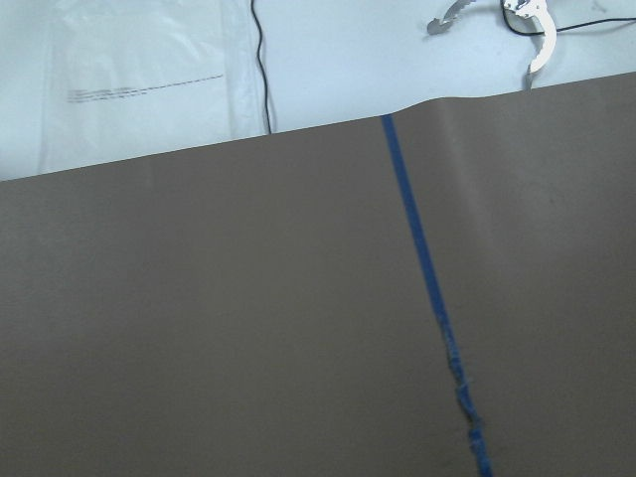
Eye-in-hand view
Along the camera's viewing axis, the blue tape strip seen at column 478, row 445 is 14 inches out.
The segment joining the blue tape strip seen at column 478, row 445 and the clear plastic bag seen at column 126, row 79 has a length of 23 inches.
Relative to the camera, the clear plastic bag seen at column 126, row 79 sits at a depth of 24 inches.
